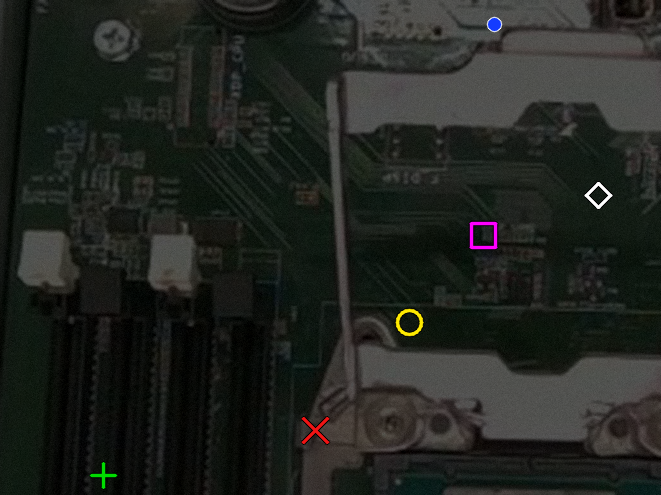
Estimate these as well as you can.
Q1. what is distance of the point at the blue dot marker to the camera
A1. 17.6 cm

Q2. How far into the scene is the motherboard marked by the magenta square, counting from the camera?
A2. 17.4 cm

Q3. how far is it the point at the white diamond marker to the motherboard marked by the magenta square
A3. 2.1 cm

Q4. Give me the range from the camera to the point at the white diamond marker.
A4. 17.2 cm

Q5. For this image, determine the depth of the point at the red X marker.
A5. 17.2 cm

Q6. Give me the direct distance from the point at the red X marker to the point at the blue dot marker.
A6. 7.7 cm

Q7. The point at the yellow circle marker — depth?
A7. 17.4 cm

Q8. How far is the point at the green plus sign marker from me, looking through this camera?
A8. 17.5 cm

